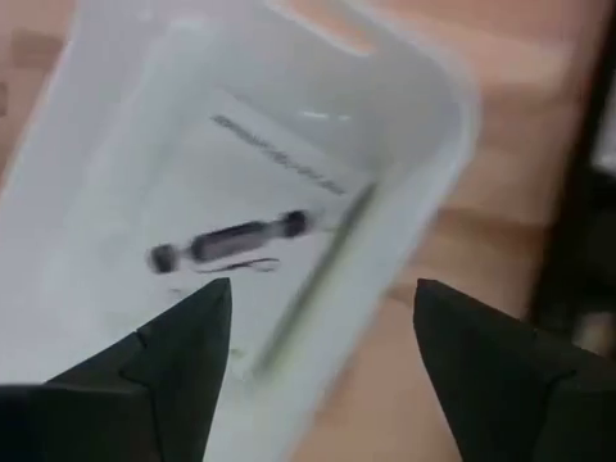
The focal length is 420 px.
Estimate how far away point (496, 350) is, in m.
0.073
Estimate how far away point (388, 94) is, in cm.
20.4
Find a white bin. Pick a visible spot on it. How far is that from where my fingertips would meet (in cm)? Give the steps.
Where the fingertips would meet: pixel (333, 302), depth: about 10.9 cm
White bin: pixel (410, 77), depth: about 20.3 cm
Forward = object depth - fingertip depth = 20.3 - 10.9 = 9.4 cm
Right of the fingertips: about 4.6 cm
Down from the fingertips: about -9.3 cm
Distance = sqrt(forward^2 + right^2 + down^2) = sqrt(9.4^2 + 4.6^2 + (-9.3)^2) = 14.0 cm
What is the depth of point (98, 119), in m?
0.204
